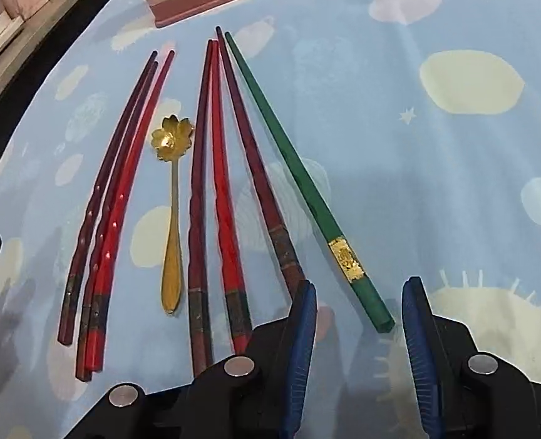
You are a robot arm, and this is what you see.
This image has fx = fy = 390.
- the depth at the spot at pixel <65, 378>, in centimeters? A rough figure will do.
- ~18cm
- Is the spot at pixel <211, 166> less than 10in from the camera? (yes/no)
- Yes
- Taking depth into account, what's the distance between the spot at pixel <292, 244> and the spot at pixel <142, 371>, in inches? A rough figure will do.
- ~4in
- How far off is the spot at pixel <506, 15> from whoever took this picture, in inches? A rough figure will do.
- ~7in
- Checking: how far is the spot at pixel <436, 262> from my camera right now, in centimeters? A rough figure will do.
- ~13cm
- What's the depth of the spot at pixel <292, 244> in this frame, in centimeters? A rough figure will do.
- ~16cm
